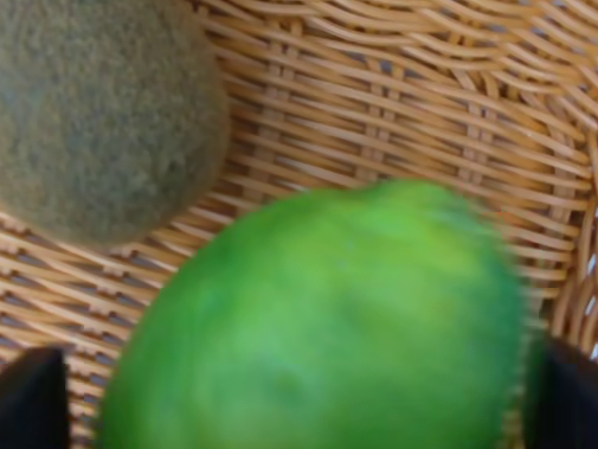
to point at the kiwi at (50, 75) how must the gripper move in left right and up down Jog 4.4 cm to the left and 4.5 cm up.
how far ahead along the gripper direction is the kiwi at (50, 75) 2.9 cm or so.
